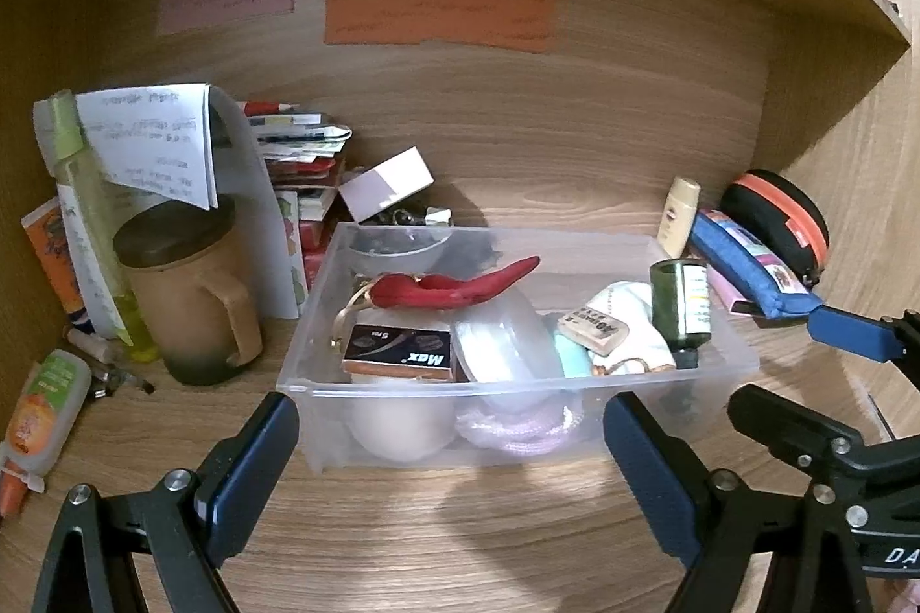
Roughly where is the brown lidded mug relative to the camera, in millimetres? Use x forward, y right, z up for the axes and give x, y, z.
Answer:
190, -145, -1
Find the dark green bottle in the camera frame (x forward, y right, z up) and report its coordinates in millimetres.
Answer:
206, 136, -10
